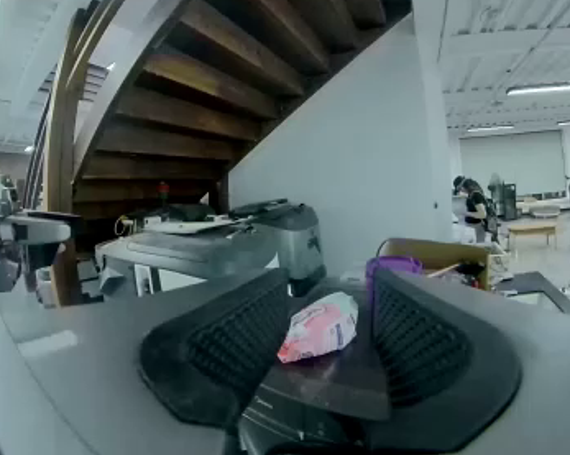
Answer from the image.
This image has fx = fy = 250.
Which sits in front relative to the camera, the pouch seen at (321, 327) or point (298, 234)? the pouch seen at (321, 327)
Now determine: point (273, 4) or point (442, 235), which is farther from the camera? point (442, 235)
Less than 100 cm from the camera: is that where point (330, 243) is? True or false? false
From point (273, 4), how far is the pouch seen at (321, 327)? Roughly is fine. about 129 cm
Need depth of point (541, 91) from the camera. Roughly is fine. about 183 cm
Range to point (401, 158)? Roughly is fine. about 155 cm
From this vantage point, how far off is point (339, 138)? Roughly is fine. about 170 cm
